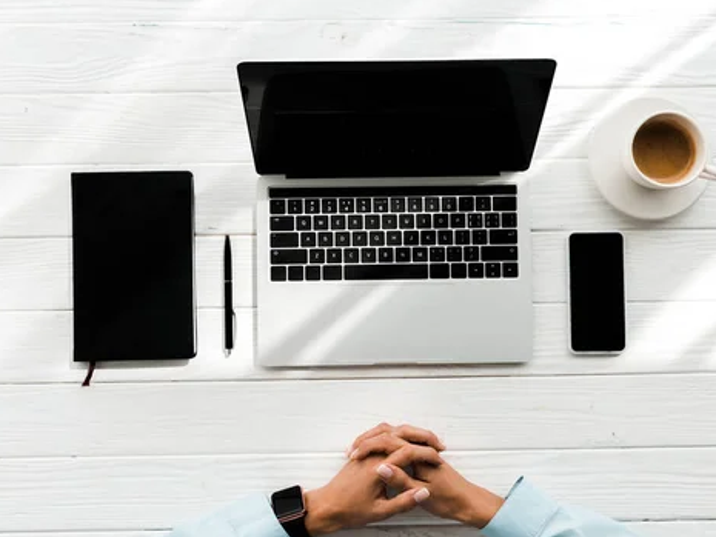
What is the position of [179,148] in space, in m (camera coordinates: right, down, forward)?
(-0.24, -0.16, 1.04)

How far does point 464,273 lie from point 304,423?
293mm

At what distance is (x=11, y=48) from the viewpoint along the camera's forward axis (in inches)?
41.3

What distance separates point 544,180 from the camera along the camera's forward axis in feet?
3.37

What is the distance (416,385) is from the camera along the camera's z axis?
102cm

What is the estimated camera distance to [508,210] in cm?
100

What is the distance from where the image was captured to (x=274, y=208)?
1003 mm

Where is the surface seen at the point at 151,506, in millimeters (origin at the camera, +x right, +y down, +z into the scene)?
(-274, 317, 1029)

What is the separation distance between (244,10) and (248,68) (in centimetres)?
29

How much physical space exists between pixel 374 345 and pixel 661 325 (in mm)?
391

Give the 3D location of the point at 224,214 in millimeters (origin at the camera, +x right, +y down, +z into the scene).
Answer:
(-180, -73, 1033)

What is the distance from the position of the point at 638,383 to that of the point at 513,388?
0.56ft

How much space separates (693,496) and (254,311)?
64 centimetres

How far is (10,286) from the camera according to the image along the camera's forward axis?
3.43 feet

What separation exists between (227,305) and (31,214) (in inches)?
11.6

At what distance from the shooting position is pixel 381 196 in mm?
1000

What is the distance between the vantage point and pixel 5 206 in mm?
1045

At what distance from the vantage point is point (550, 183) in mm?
1026
